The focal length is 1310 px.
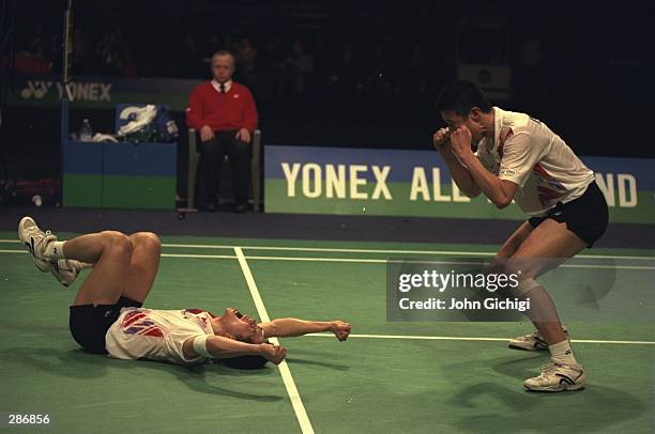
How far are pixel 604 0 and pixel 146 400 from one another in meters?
22.0

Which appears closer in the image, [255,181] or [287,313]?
[287,313]

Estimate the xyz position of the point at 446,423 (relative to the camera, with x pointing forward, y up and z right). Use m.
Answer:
(6.42, -1.02, 0.59)

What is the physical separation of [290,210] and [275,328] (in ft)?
20.5

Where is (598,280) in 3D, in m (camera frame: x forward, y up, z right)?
(10.95, -0.53, 2.27)

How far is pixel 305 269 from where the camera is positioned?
1065 centimetres

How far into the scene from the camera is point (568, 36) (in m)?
26.2

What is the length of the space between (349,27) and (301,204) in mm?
13359

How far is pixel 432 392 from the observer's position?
7016 mm

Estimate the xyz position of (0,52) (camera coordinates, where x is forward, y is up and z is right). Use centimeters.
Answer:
(1326, 166, -331)

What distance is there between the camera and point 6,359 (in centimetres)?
733

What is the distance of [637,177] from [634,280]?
132 inches

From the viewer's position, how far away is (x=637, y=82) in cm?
2652

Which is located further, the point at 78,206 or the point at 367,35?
the point at 367,35

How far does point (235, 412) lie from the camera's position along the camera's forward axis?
6.46m

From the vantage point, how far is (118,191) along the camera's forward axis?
13719 mm

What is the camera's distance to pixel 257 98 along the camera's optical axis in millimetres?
24219

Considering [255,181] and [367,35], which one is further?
[367,35]

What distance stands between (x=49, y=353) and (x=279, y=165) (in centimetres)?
637

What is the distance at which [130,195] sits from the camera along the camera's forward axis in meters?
13.7

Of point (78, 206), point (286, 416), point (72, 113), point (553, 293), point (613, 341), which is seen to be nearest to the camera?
point (286, 416)

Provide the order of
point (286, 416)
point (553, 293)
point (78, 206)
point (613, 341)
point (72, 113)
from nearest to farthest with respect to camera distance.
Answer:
point (286, 416) → point (613, 341) → point (553, 293) → point (78, 206) → point (72, 113)

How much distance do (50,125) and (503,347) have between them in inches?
558
